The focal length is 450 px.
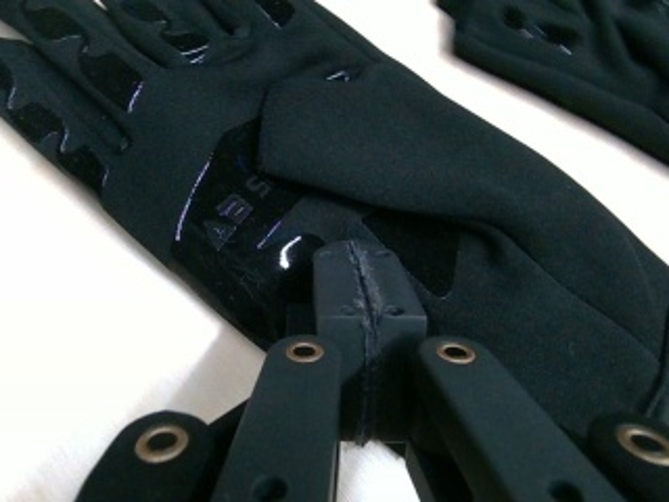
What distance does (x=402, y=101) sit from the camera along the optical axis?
15.9 centimetres

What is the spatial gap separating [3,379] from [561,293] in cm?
14.7

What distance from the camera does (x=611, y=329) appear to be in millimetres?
118

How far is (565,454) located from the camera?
52 mm

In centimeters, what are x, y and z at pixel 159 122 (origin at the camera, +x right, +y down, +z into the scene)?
(-5.2, -3.8, 13.1)

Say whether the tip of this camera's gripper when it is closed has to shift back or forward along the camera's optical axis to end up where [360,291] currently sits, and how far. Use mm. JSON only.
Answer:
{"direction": "back", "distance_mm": 27}

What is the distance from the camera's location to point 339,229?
128 millimetres

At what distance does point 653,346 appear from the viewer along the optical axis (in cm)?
12.1

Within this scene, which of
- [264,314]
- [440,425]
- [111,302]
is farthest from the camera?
[111,302]

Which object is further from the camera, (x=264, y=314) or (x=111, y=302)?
(x=111, y=302)

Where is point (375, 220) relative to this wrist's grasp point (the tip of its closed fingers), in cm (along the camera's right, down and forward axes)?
(0.7, -1.5, 2.0)

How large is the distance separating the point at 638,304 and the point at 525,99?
0.101 metres

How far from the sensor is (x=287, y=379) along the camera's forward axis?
0.065 m

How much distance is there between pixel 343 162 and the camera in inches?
5.13

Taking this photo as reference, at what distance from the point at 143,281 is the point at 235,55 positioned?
0.095m

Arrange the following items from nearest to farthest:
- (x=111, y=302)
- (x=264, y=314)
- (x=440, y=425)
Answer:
(x=440, y=425), (x=264, y=314), (x=111, y=302)

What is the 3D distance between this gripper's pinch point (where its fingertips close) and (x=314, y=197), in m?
0.030

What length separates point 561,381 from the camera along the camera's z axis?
0.357ft

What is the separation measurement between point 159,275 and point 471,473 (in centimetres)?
8.9

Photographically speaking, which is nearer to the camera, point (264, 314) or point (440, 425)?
point (440, 425)

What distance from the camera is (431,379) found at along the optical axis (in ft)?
0.222

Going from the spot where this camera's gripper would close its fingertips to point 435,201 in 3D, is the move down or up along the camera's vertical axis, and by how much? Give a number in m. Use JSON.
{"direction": "up", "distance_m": 0.020}

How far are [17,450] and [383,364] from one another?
93 millimetres

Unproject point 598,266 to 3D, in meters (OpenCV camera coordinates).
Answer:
(0.076, 0.004, 0.134)

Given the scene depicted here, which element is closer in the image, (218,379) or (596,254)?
(218,379)

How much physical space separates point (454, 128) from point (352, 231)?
0.056 meters

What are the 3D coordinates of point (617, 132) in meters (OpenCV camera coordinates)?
(0.119, -0.050, 0.195)
